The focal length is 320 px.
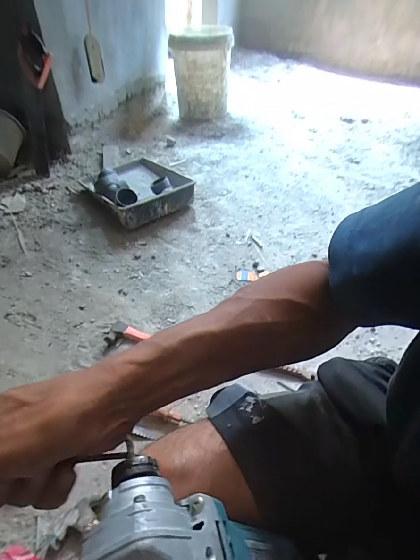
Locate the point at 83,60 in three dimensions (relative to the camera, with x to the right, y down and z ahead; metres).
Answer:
(-0.458, -0.796, 1.152)

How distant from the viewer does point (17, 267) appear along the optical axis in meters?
0.852

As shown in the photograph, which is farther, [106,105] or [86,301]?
[106,105]

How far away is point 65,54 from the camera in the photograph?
1.090 meters

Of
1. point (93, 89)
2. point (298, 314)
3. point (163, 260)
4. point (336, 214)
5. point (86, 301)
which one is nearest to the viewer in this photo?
point (298, 314)

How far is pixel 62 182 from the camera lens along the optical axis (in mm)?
1145

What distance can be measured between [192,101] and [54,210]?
0.959m

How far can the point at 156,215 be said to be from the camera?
3.246ft

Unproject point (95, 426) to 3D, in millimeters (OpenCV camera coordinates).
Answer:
(-67, 86, 187)

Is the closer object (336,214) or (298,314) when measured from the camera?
(298,314)

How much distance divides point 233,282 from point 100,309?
0.350 m

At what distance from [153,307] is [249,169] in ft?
2.475

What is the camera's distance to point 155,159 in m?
1.270

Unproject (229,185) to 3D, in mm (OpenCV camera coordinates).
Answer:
(73, -351, 1182)

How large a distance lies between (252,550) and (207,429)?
10.5cm

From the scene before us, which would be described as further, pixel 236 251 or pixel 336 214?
pixel 336 214

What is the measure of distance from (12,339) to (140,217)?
1.533 ft

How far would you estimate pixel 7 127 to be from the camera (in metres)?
1.151

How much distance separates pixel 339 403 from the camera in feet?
1.114

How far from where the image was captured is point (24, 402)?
182 mm

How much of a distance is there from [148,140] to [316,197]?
773 mm

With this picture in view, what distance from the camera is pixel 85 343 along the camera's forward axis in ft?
2.310

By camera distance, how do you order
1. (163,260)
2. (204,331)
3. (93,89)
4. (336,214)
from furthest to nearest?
1. (93,89)
2. (336,214)
3. (163,260)
4. (204,331)
